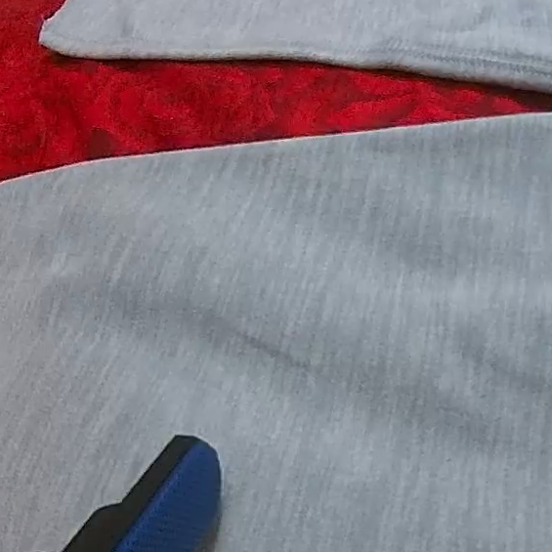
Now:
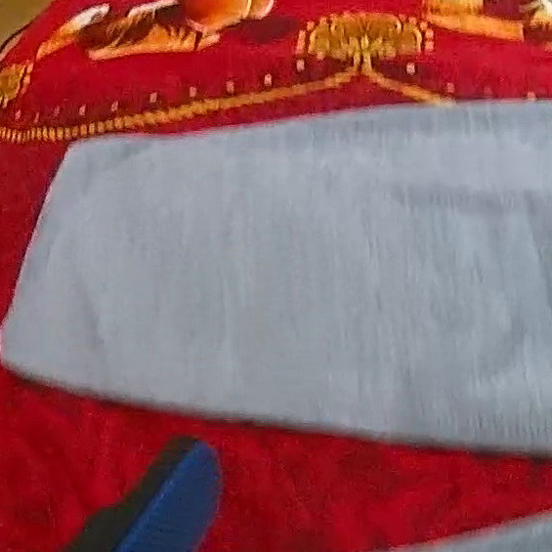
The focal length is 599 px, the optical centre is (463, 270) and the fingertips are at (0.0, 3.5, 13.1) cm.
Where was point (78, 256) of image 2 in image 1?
out of view
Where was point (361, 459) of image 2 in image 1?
[332, 80]
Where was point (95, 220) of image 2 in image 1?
out of view
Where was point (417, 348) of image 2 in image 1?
[397, 21]
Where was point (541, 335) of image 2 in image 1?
[507, 18]
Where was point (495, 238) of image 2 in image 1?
out of view
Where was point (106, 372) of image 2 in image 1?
[130, 44]
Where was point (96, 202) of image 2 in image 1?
out of view
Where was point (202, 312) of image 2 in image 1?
[222, 11]
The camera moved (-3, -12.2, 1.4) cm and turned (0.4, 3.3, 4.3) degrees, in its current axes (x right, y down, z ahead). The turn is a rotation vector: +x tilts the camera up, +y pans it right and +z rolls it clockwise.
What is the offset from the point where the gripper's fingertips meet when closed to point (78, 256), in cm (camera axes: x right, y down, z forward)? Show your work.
In image 1: out of view, so can't triangulate
Depth by eye: about 21.9 cm
Right of the camera: about -16.5 cm
Down from the camera: about -0.6 cm
Offset = (right, down, depth) - fingertips = (-16.5, -0.6, 21.9) - (0.0, 3.5, 13.1) = (-16.5, -4.1, 8.8) cm
Would closing now pinch that exact spot? no
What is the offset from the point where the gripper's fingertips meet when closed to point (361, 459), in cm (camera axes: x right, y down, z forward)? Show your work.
In image 1: (332, 80)
Lens distortion: large, but it has little effect on this depth
Without the rotation = (332, 80) rotated by (-0.4, -3.3, -4.3) degrees = (282, 94)
Shift in y = 94 - 459 = -365 px
Pixels from centre = 94 - 270 = -176 px
Depth = (focal length * move down - pixels from centre * move ahead) / shift = (599 * (-12.2) - (-176) * 1.4) / (-365) = (-7307.8 - (-246.4)) / (-365) = -7061.4 / (-365) = 19.3 cm
Right of the camera: about -3.4 cm
Down from the camera: about 6.4 cm
Offset = (right, down, depth) - fingertips = (-3.4, 6.4, 19.3) - (0.0, 3.5, 13.1) = (-3.4, 2.9, 6.2) cm
Would closing now pinch that exact spot? no
